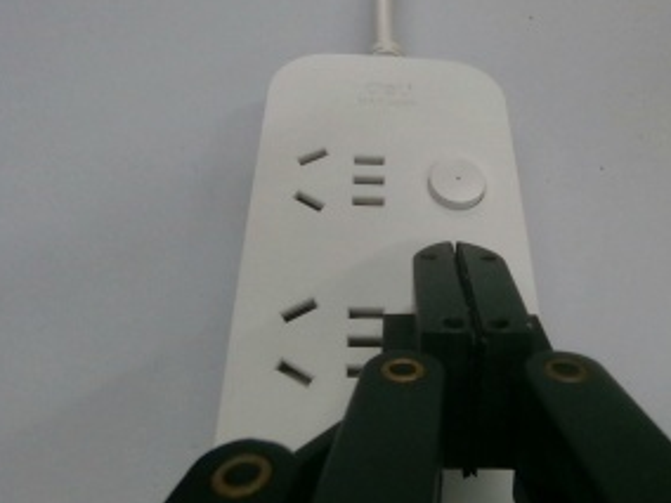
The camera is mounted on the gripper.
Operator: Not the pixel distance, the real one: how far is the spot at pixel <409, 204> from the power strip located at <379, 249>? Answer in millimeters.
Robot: Best guess: 15mm.
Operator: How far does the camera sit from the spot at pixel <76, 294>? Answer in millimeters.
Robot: Roughly 149mm.
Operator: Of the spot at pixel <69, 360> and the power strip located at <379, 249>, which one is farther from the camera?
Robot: Farther: the spot at pixel <69, 360>
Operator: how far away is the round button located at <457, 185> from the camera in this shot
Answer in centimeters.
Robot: Roughly 12.4cm from the viewpoint.
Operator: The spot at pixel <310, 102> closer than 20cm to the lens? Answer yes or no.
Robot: Yes
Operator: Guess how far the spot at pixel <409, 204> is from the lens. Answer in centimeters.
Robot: 12.5cm, roughly.
